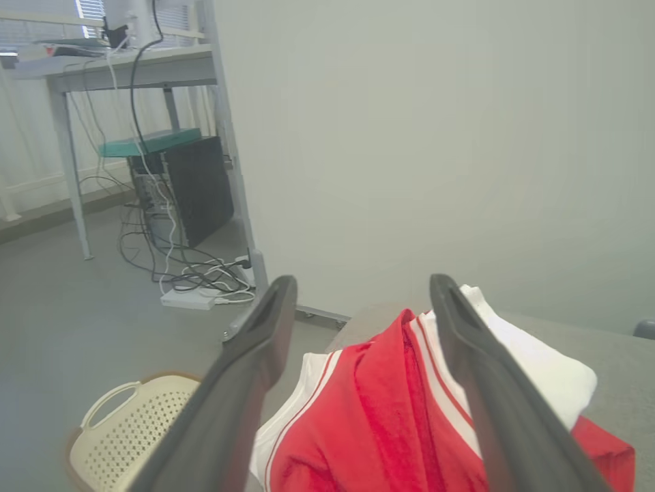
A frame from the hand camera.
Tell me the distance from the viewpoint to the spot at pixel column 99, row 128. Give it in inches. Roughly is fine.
The camera is 92 inches from the spot at pixel column 99, row 128.
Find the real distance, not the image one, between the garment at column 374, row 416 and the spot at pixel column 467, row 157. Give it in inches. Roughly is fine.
My estimate is 21 inches.
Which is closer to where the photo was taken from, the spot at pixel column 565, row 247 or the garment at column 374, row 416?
The garment at column 374, row 416.
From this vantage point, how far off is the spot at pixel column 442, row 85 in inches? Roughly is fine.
The spot at pixel column 442, row 85 sits about 24 inches away.
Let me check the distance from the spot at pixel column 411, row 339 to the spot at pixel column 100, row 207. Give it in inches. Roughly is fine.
About 113 inches.
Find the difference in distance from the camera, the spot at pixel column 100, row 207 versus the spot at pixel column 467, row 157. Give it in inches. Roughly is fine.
Approximately 76 inches.
